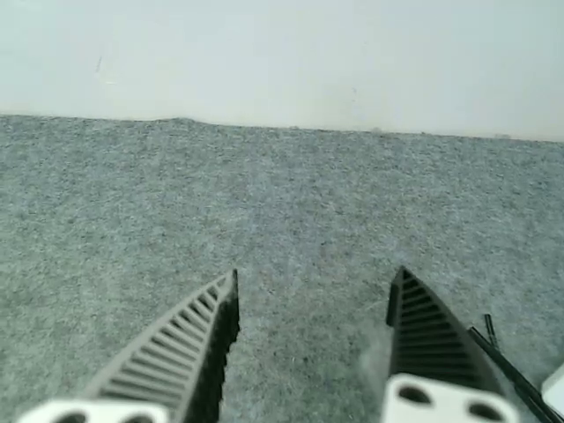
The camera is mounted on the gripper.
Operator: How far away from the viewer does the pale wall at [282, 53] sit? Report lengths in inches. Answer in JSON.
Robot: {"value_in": 13.1}
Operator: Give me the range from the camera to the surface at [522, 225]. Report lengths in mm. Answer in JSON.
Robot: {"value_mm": 307}
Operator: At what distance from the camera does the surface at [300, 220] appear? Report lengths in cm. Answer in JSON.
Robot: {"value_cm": 30.1}
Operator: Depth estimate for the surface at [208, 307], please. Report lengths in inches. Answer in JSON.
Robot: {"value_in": 4.1}
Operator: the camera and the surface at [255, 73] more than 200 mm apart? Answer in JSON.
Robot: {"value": true}
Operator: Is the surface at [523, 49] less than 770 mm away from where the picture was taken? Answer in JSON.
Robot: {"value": true}
